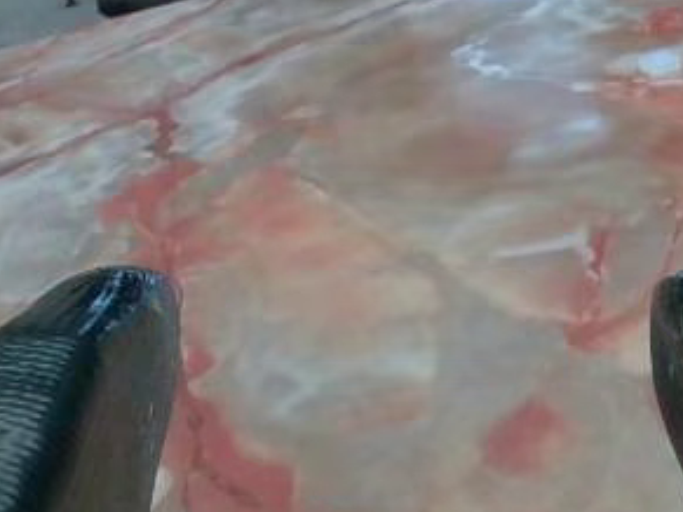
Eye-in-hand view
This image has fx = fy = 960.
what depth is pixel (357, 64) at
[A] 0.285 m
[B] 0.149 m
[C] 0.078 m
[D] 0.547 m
D
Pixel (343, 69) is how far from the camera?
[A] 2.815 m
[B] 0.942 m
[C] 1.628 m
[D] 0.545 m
D
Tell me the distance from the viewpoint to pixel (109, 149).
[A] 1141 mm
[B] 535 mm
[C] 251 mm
B
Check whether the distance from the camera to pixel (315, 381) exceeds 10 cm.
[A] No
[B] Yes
B
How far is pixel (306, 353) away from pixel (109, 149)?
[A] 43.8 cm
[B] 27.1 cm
B
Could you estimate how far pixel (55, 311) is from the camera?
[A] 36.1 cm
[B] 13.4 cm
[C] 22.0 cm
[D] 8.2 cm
D
